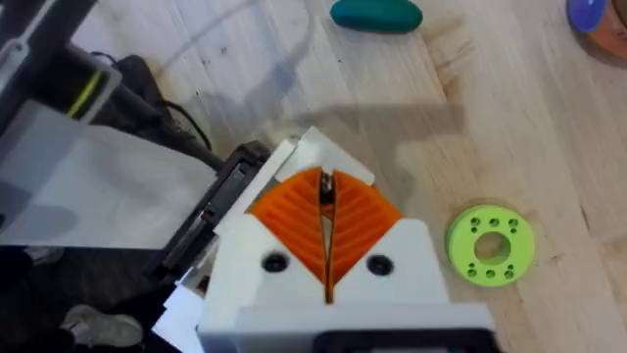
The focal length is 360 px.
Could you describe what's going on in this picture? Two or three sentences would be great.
A gripper with white jaws and ridged finger pads points out over a light wooden surface. A round disc with a hole in its middle lies to the right, and a smooth, rounded, elongated object sits near the top. On the left there is some dark equipment with a cable, and a shoe can be seen on the floor below.
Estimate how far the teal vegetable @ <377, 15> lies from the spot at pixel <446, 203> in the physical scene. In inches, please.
8.3 in
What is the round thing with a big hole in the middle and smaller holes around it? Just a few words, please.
A ring-shaped disc with holes
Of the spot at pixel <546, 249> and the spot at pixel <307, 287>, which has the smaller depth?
The spot at pixel <307, 287>
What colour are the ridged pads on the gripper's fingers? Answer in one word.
Orange
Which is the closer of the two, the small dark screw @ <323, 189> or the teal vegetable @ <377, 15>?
The small dark screw
